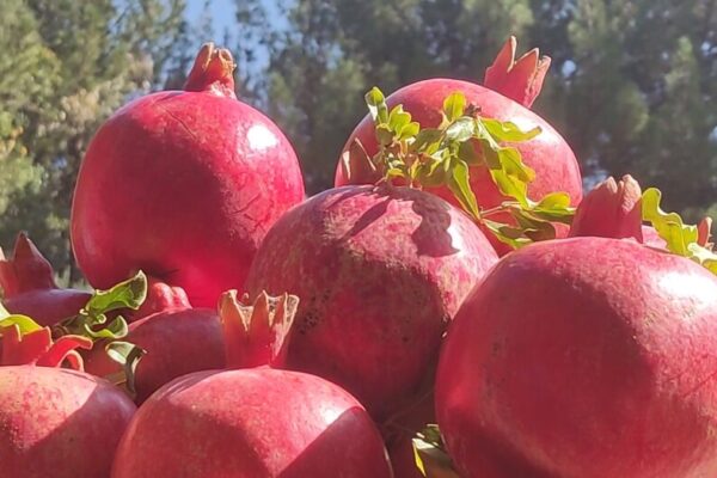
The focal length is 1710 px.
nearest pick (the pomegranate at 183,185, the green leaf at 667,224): green leaf
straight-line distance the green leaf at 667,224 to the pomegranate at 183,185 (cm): 21.9
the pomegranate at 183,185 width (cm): 10.0
